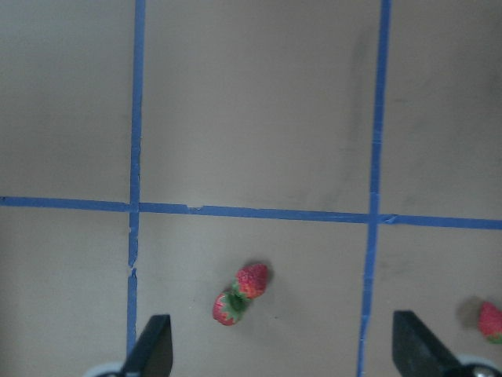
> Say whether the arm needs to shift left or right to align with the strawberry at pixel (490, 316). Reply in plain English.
From what I can see, right.
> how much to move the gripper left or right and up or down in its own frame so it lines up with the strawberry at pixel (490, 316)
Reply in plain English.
Shift 220 mm right and 86 mm down.
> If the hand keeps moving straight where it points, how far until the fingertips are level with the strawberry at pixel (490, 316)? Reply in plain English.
Estimated 189 mm.
